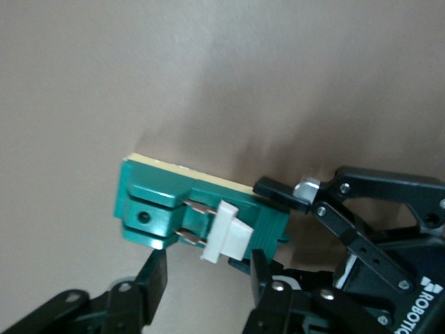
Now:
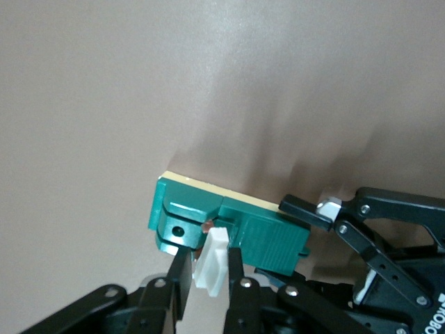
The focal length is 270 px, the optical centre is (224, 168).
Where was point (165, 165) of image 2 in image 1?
[131, 146]
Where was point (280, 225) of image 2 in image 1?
[258, 210]
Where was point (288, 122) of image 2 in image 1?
[265, 98]
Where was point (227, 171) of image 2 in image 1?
[200, 153]
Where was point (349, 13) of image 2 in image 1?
out of view
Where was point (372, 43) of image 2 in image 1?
[352, 12]
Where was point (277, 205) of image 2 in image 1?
[251, 188]
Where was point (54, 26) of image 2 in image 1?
out of view
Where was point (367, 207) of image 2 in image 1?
[347, 185]
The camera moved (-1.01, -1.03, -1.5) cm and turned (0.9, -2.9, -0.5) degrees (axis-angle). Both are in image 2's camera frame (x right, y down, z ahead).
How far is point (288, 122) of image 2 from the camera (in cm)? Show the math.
Same point in image 1: (265, 98)
Lens distortion: small
Without the rotation = (265, 98) rotated by (-0.9, 2.9, 0.5) degrees = (280, 102)
Parallax in y = 102 - 122 = -20 px
Pixels from centre = 102 - 168 = -66 px
Depth = (focal length * move down - pixels from centre * move ahead) / parallax = (270 * (-1.03) - (-66) * (-1.5)) / (-20) = (-278.1 - 99) / (-20) = -377.1 / (-20) = 18.9 cm
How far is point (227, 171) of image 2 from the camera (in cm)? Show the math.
Same point in image 1: (200, 153)
Lens distortion: small
Without the rotation = (200, 153) rotated by (-0.9, 2.9, 0.5) degrees = (214, 157)
Parallax in y = 157 - 171 = -14 px
Pixels from centre = 157 - 168 = -11 px
Depth = (focal length * move down - pixels from centre * move ahead) / parallax = (270 * (-1.03) - (-11) * (-1.5)) / (-14) = (-278.1 - 16.5) / (-14) = -294.6 / (-14) = 21.0 cm
